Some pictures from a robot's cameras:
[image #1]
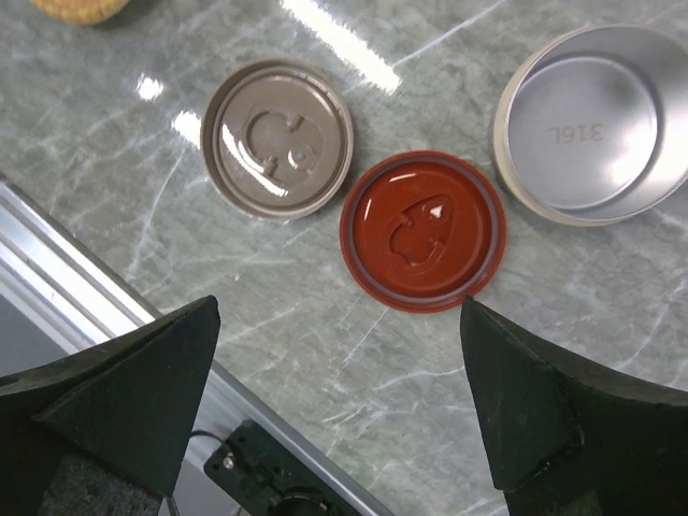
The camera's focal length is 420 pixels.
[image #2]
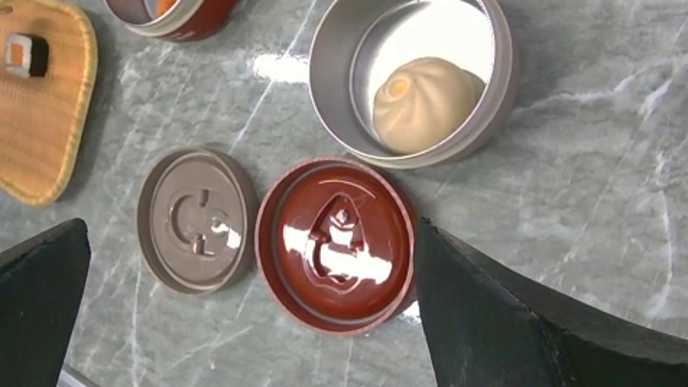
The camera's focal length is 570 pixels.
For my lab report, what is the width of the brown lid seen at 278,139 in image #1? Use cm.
11.6cm
